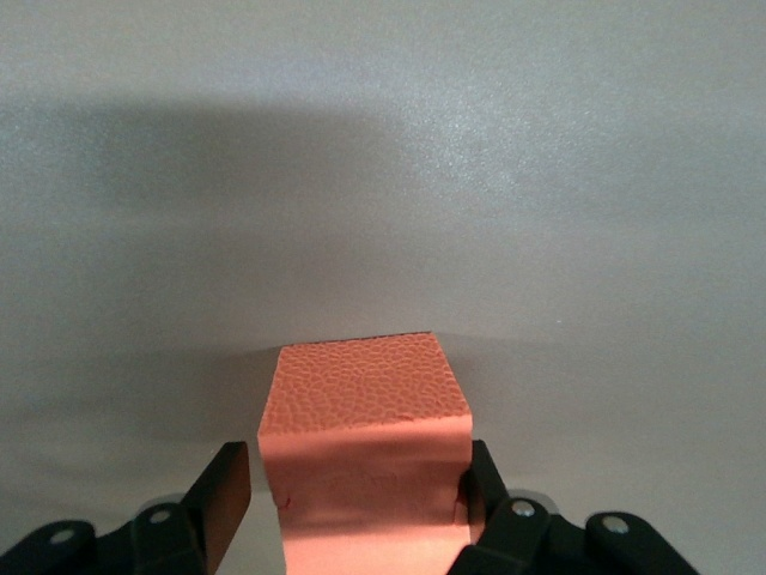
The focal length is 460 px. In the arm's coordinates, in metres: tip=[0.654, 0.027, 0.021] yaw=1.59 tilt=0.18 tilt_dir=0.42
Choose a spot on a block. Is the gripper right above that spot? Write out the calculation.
Block: pixel (365, 428)
Going straight down, the gripper lands at: (355, 458)
Gap right in the image: about 0.004 m
Gap up in the image: about 0.029 m
Image right, in the arm's axes = (cos(yaw), sin(yaw)) = (cos(1.59), sin(1.59)) = (-0.019, 1.000)
Image up, in the arm's axes = (-sin(yaw), cos(yaw)) = (-1.000, -0.019)
Move = gap right * image right + gap up * image up = 0.004 * (-0.019, 1.000) + 0.029 * (-1.000, -0.019) = (-0.029, 0.003) m
New position = tip + move = (0.654, 0.027) + (-0.029, 0.003) = (0.625, 0.030) m
Length of the move = sqrt((-0.029)^2 + 0.003^2) = 0.029 m
Lined up (within 0.02 m)? 0.029 >= 0.02, so no
